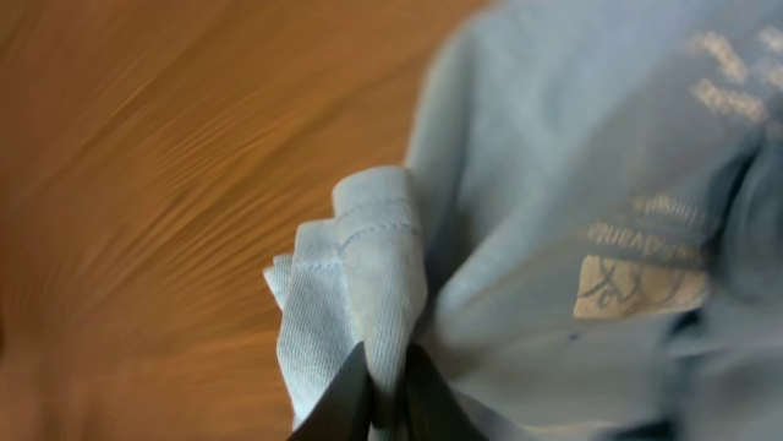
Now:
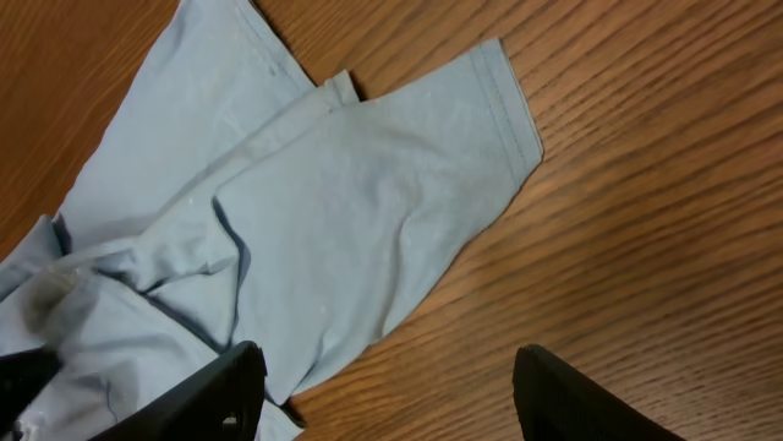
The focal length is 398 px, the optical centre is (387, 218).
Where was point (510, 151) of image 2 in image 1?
out of view
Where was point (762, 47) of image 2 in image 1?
out of view
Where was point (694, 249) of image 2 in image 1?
out of view
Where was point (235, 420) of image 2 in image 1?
on the gripper
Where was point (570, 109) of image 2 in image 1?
out of view
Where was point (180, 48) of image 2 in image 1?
out of view
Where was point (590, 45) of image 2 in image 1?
out of view
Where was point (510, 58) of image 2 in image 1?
out of view
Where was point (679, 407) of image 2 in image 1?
out of view
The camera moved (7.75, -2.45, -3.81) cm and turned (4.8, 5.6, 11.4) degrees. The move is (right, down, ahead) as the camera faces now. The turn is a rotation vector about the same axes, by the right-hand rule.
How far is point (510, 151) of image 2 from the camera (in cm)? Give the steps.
Same point in image 1: out of view, so can't triangulate
Depth by eye ~ 19.6 cm
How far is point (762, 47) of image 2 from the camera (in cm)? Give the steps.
Same point in image 1: out of view, so can't triangulate
Depth by eye ~ 15.8 cm
